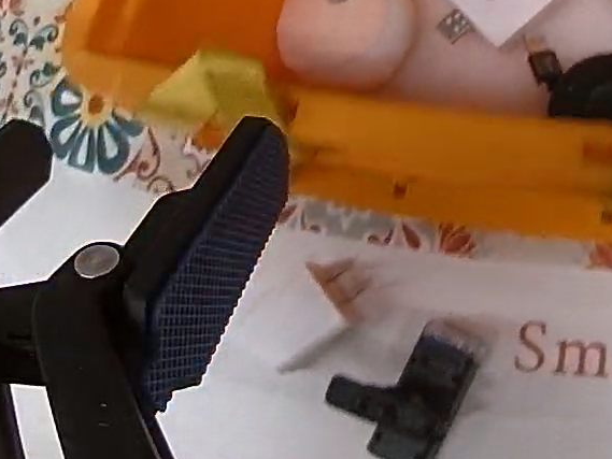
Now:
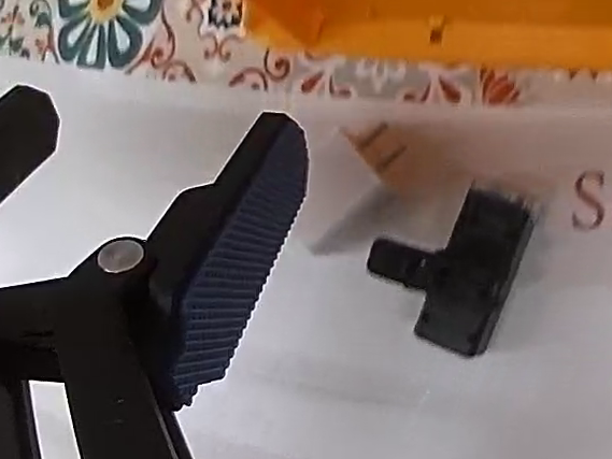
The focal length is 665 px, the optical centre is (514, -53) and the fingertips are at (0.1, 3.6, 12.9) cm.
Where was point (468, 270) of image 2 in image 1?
[415, 410]
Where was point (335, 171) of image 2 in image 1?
[300, 302]
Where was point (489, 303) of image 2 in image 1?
[433, 436]
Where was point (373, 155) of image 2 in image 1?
[336, 292]
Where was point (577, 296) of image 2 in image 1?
[515, 428]
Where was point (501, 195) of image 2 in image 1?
[450, 341]
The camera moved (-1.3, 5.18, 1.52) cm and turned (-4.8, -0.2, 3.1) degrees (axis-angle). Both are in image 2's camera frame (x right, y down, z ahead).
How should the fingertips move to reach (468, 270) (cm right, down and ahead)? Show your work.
Same point in image 1: (415, 410)
Lens distortion: too large to triangulate
Depth ≈ 22.7 cm
Right of the camera ≈ -1.7 cm
Down from the camera ≈ 12.1 cm
From the fingertips = (right, down, depth) - fingertips = (-1.7, 12.1, 22.7) - (0.1, 3.6, 12.9) = (-1.8, 8.5, 9.8) cm
Would the fingertips close on that exact spot? no
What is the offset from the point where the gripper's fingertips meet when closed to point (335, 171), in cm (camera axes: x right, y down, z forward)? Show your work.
Same point in image 1: (300, 302)
Lens distortion: too large to triangulate
Depth ≈ 25.8 cm
Right of the camera ≈ -7.4 cm
Down from the camera ≈ 9.3 cm
From the fingertips = (right, down, depth) - fingertips = (-7.4, 9.3, 25.8) - (0.1, 3.6, 12.9) = (-7.5, 5.7, 12.9) cm
Would the fingertips close on that exact spot? no
